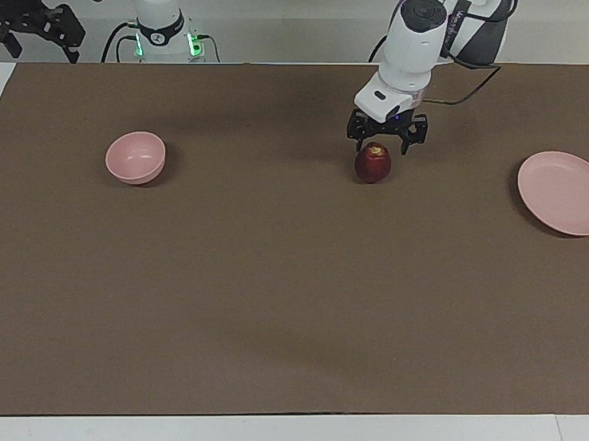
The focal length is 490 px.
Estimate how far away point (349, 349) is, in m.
0.84
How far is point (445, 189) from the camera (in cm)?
102.8
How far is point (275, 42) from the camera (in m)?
2.02
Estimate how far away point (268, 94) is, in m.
1.19
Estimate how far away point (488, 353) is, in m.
0.84
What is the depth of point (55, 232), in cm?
95.9
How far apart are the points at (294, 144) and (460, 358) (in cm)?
53.5
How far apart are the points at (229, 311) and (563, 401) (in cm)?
56.9
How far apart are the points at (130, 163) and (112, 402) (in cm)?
46.7
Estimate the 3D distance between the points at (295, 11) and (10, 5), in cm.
136.5
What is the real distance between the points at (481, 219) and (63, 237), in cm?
82.6
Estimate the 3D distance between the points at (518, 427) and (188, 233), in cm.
65.5
